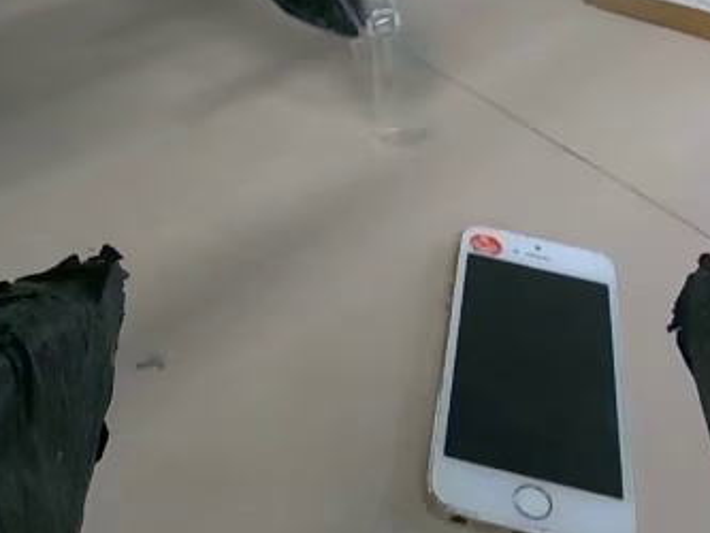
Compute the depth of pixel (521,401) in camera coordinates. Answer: The estimated depth of pixel (521,401) from the camera is 24.4 centimetres.
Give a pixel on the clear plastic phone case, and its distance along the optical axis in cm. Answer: This image doesn't seem to have a clear plastic phone case in it.
